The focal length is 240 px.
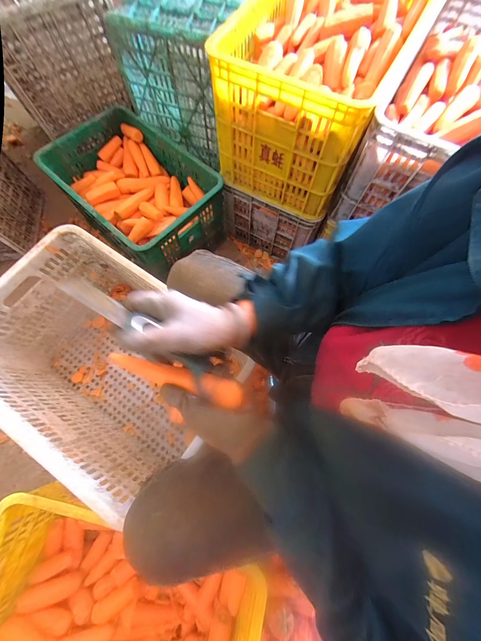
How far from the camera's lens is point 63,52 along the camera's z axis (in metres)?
0.77

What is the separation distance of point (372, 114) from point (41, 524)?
45.44 inches

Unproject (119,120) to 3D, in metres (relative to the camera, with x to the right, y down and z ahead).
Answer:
(-0.467, -0.776, 0.926)

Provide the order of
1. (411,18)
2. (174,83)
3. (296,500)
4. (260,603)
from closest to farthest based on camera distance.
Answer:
(296,500), (260,603), (411,18), (174,83)

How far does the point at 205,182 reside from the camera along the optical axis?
829 mm

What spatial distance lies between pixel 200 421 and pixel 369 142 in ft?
2.00

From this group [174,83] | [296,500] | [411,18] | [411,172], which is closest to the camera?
[296,500]

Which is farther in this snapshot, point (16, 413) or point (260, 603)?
point (16, 413)

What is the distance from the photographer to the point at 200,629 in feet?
1.81

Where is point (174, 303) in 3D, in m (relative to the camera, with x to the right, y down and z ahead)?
(-0.069, -0.018, 0.249)

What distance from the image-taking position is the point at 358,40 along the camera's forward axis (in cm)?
53.1

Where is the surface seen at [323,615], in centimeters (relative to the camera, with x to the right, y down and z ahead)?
(7.9, 28.2, 22.8)

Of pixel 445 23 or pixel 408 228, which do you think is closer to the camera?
pixel 408 228

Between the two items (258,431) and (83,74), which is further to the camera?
(83,74)

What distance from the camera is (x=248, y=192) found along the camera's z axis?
2.429 ft

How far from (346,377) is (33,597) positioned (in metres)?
0.90

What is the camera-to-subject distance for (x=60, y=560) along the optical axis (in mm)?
605

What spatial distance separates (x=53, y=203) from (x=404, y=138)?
1444 millimetres

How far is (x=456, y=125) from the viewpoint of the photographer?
1.536ft

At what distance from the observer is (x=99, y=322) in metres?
0.88

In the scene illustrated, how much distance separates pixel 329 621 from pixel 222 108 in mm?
887

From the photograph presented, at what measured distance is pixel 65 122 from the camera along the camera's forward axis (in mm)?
892

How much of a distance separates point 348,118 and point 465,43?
0.41 metres
